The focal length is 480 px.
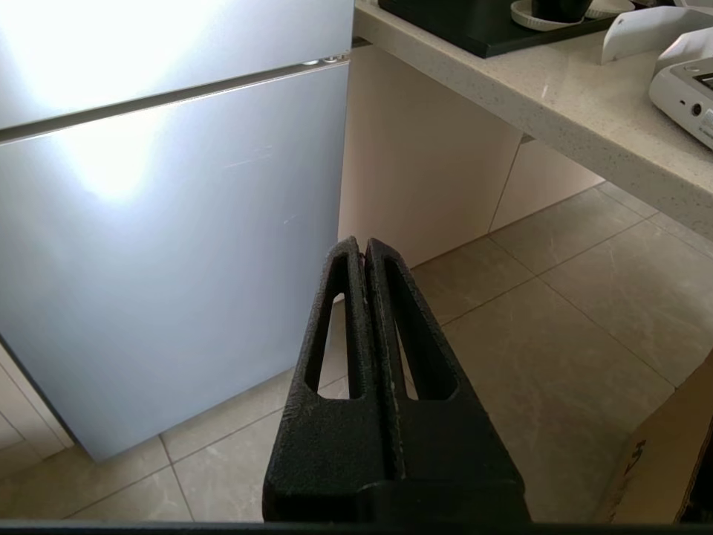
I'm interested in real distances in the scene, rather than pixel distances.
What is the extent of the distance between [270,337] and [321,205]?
1.164 feet

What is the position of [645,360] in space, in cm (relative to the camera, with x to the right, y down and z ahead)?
(78.5, 25.3, 138.6)

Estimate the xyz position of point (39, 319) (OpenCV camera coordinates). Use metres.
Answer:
(-0.494, 0.080, 0.721)

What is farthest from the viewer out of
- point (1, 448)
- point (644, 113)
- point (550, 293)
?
point (550, 293)

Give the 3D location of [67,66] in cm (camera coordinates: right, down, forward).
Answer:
(-33.4, -23.2, 53.7)

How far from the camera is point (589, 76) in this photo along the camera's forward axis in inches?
24.76

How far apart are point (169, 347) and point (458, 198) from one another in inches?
32.76

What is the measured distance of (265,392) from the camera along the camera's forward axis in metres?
1.22

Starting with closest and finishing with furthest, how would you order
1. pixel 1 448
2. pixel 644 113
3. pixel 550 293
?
pixel 644 113
pixel 1 448
pixel 550 293

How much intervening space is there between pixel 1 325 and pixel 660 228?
6.318ft

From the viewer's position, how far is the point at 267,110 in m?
0.73

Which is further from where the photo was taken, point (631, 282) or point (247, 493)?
point (631, 282)

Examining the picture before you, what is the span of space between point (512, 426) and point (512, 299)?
0.41 metres

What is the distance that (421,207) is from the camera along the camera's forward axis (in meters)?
1.27

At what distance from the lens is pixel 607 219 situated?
1.78 m

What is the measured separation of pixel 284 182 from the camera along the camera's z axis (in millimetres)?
837

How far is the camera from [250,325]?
1033 millimetres

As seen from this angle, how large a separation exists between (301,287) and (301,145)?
346 mm

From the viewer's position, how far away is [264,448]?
109.7 centimetres

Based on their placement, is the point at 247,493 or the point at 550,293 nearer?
the point at 247,493

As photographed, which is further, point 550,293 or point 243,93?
point 550,293

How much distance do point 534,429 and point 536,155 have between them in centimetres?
74.9

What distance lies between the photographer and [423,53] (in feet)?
2.25
